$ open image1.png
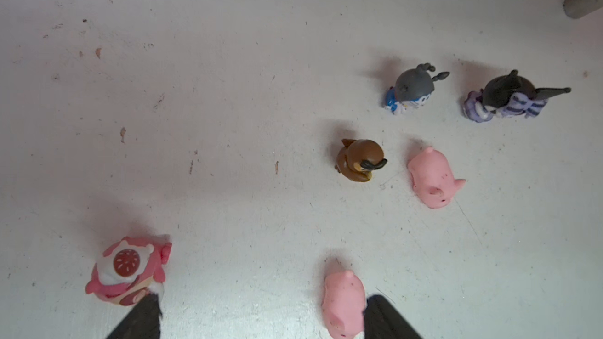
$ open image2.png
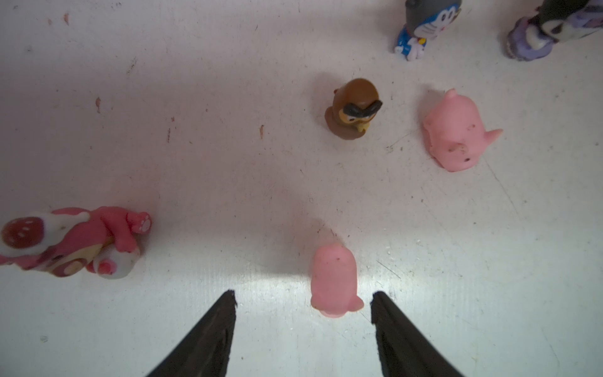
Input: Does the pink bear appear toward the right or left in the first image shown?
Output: left
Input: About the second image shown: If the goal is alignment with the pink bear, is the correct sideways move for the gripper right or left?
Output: left
